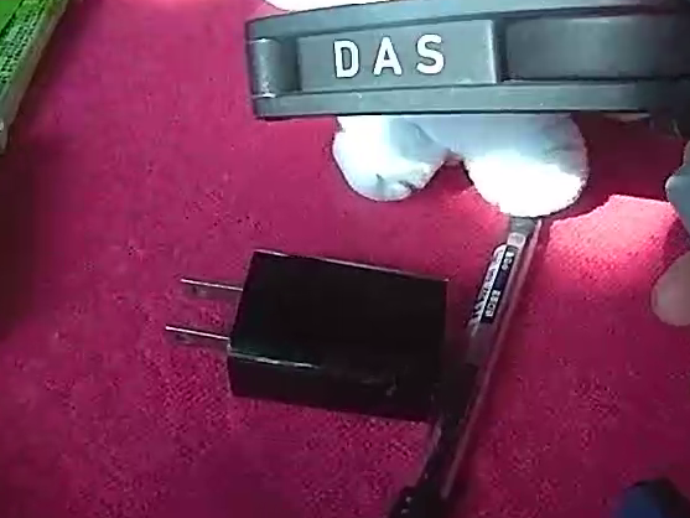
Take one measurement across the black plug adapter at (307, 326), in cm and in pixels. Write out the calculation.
Physical size ≈ 3.0 cm
Endpoints: (297, 402), (317, 258)
Size in the image = sqrt((317 - 297)^2 + (402 - 258)^2) = 145 px
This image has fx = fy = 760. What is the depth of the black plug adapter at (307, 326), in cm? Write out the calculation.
Depth = focal length * physical size / size in the image = 760 * 3.0 / 145 = 15.7 cm
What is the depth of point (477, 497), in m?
0.145
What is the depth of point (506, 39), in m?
0.113
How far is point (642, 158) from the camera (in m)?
0.208
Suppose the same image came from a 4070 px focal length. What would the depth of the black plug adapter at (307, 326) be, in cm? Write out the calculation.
Depth = focal length * physical size / size in the image = 4070 * 3.0 / 145 = 84.2 cm
